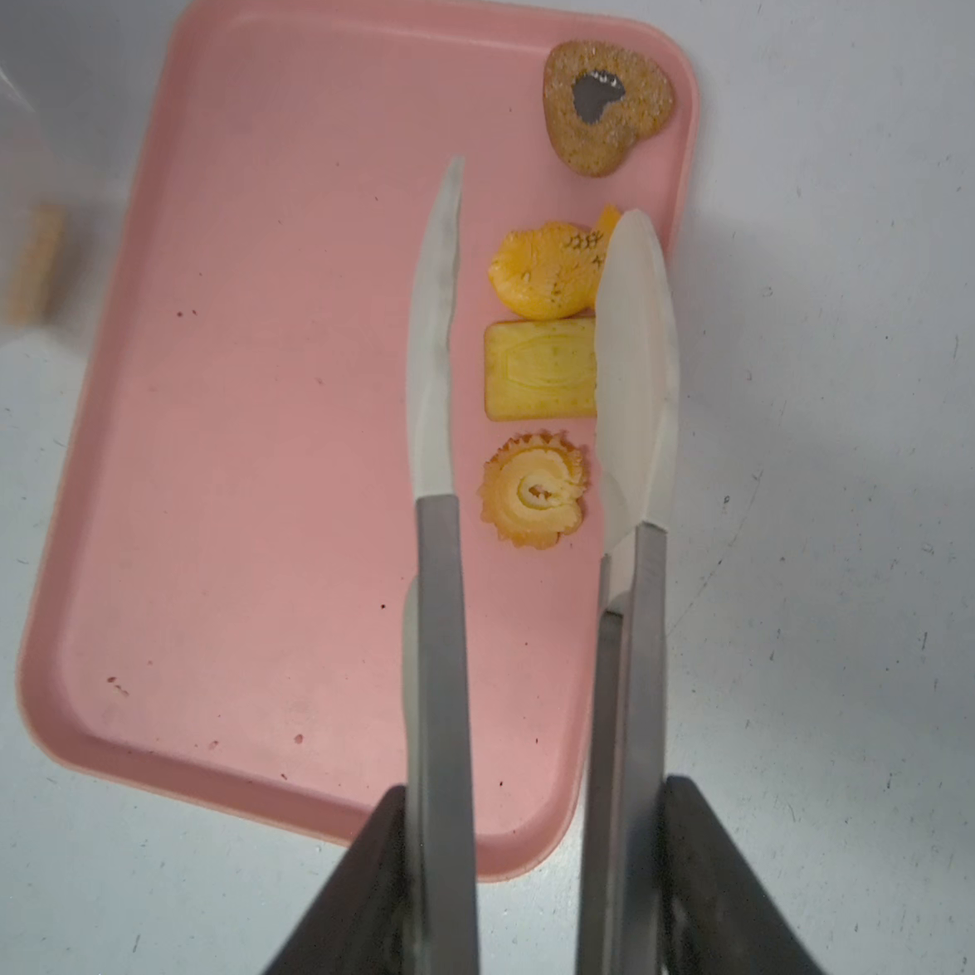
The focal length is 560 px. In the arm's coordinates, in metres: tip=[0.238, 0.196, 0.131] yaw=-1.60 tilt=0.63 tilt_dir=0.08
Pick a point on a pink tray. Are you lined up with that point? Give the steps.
Pink tray: at (273, 498)
Where the gripper would land if lowered vertically: (534, 698)
Offset right in the image ~ -0.104 m
Offset up in the image ~ 0.069 m
Image right, in the arm's axes = (cos(yaw), sin(yaw)) = (cos(-1.60), sin(-1.60)) = (-0.029, -1.000)
Image up, in the arm's axes = (-sin(yaw), cos(yaw)) = (1.000, -0.029)
Move = offset right * image right + offset up * image up = -0.104 * (-0.029, -1.000) + 0.069 * (1.000, -0.029) = (0.072, 0.102) m
Goal = tip + move = (0.238, 0.196) + (0.072, 0.102) = (0.310, 0.298) m
Distance to move = sqrt(0.072**2 + 0.102**2) = 0.125 m
Lined up (within 0.02 m)? 0.125 >= 0.02, so no
